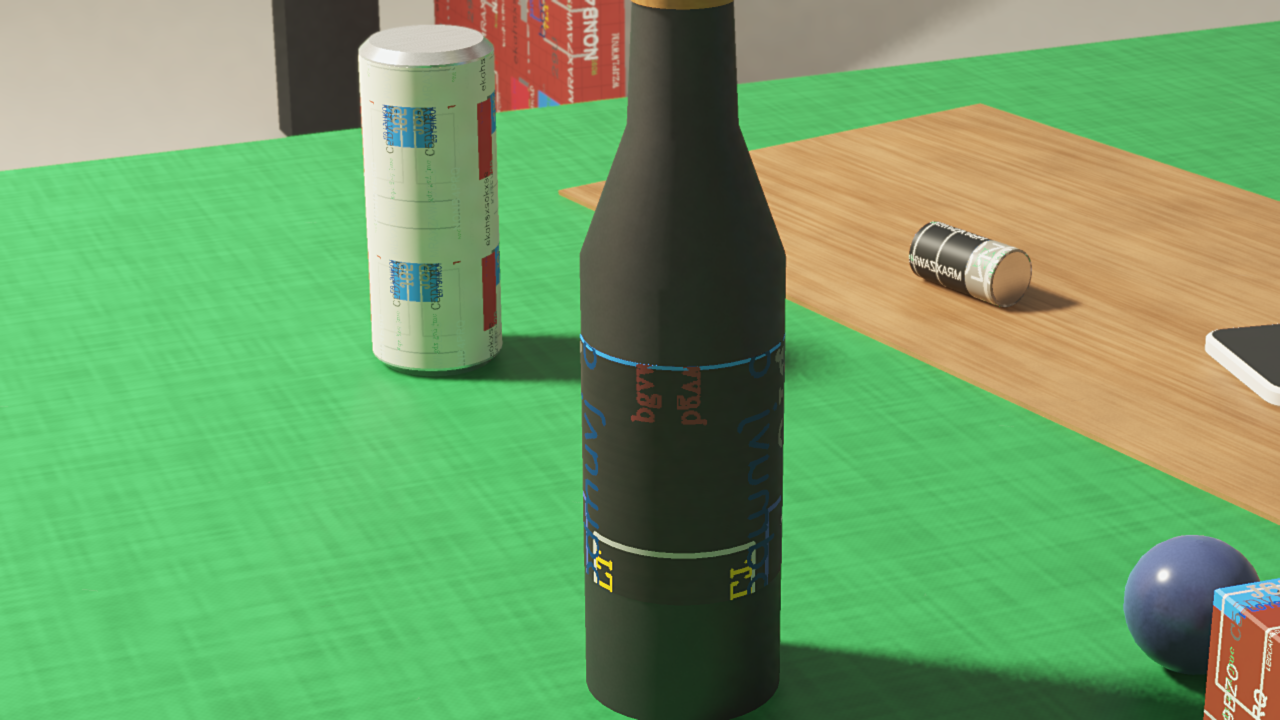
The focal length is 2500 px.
Operator: Give me the depth of the can at pixel (x=432, y=198).
A. 208 cm
B. 98 cm
Robot: B. 98 cm
Operator: Give me the depth of the ball at pixel (x=1181, y=598).
A. 75 cm
B. 125 cm
Robot: A. 75 cm
Operator: Give me the depth of the battery at pixel (x=970, y=264).
A. 107 cm
B. 72 cm
Robot: A. 107 cm
Operator: Give me the depth of pixel (x=658, y=325).
A. 48 cm
B. 70 cm
Robot: B. 70 cm
